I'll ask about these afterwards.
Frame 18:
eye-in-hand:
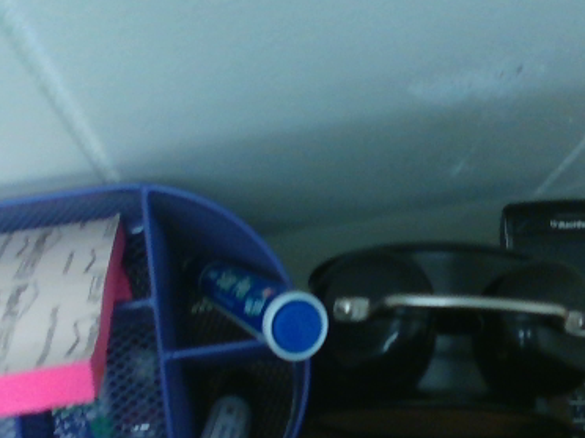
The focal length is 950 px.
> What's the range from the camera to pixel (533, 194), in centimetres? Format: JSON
{"answer_cm": 42.0}
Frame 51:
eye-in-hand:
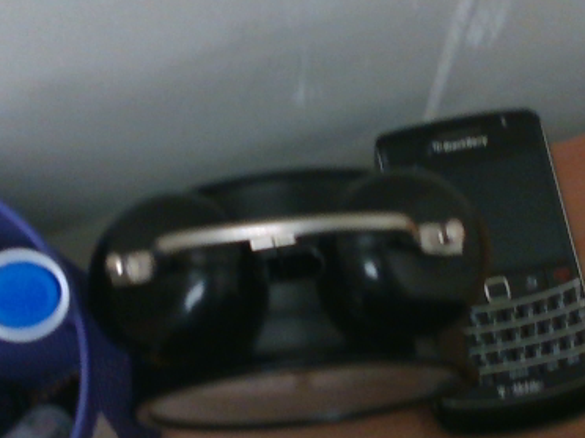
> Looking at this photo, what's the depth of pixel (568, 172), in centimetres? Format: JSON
{"answer_cm": 31.1}
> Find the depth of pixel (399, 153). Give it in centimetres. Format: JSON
{"answer_cm": 30.1}
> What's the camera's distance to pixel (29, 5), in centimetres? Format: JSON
{"answer_cm": 19.4}
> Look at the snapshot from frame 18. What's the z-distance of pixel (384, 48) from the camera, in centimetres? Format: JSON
{"answer_cm": 26.5}
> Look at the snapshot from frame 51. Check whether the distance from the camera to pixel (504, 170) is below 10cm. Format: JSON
{"answer": false}
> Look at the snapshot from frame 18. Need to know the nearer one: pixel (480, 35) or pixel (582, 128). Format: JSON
{"answer": "pixel (480, 35)"}
